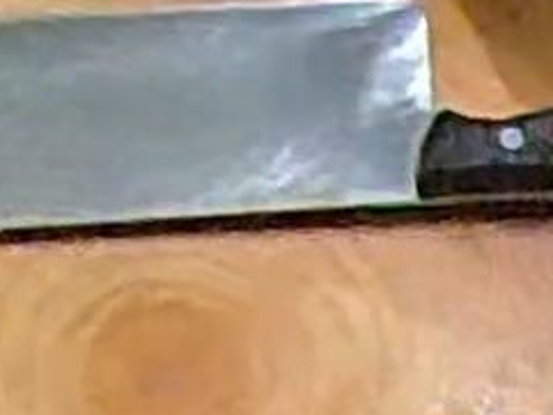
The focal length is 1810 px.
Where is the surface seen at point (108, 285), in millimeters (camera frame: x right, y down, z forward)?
(-43, 20, 475)

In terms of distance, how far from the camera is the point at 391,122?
49.1 centimetres

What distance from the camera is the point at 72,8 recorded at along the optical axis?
0.53 m

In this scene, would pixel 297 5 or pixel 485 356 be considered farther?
pixel 297 5

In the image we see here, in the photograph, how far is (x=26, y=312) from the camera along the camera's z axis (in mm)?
471

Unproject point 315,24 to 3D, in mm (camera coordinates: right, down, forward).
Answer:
(11, -52, 514)

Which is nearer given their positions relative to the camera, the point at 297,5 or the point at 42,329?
the point at 42,329

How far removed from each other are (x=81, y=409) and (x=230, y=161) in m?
0.08

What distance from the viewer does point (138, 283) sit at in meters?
0.47

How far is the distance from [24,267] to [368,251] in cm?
9.0

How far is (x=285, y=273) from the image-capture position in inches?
18.55

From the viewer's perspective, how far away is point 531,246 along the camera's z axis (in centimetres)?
47.1

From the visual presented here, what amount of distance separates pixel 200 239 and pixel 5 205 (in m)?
0.05

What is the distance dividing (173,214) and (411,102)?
0.237 ft

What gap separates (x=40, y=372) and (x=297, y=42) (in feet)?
0.39

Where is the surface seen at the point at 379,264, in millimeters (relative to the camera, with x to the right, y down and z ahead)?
(27, 15, 469)

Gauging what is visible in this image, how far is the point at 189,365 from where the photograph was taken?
1.511 ft

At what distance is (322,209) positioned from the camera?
0.48 meters

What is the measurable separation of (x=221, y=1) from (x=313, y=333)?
0.11 m

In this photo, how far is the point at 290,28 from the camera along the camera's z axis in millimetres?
513
